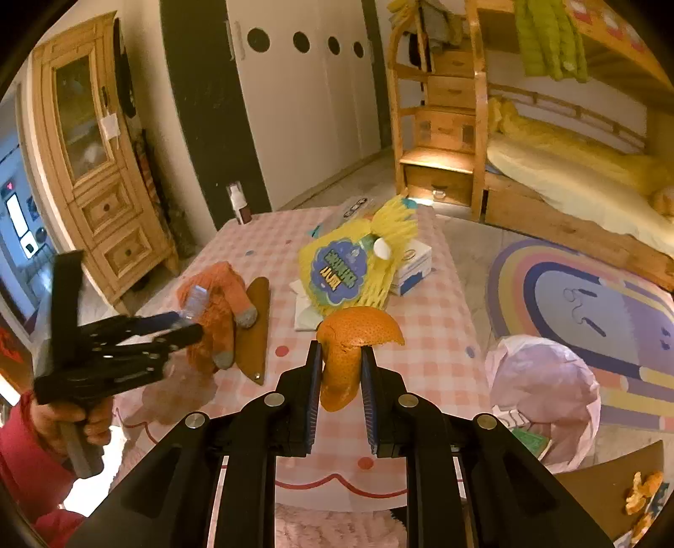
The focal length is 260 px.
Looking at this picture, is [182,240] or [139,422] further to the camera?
[182,240]

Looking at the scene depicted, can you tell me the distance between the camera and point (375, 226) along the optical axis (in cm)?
23.7

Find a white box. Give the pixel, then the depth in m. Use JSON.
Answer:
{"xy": [413, 261], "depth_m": 0.288}

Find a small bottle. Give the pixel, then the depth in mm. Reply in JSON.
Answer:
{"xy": [238, 202], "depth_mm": 496}

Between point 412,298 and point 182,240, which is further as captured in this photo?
point 182,240

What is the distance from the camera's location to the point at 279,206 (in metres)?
1.49

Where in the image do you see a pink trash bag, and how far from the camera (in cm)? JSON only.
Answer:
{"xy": [544, 384], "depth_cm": 38.5}

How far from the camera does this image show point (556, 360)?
35.4cm

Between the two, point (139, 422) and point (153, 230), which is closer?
point (139, 422)

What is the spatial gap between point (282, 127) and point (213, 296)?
4.538ft

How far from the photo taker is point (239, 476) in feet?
0.14

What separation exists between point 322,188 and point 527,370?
5.635ft

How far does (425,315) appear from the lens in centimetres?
27.8

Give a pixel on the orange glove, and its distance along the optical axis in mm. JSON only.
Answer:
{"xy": [219, 295], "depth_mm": 290}

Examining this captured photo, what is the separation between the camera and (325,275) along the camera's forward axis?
255mm

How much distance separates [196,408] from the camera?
0.712 ft

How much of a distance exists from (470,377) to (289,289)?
0.24 m

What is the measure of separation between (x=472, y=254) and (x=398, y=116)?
2.589 feet

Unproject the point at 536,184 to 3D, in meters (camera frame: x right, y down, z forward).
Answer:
(0.902, -0.470, 0.872)

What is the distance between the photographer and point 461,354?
23.9 cm

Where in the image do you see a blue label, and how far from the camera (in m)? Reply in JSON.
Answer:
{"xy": [350, 266], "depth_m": 0.242}

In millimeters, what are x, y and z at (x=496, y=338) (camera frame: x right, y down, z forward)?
(487, 160, 700)
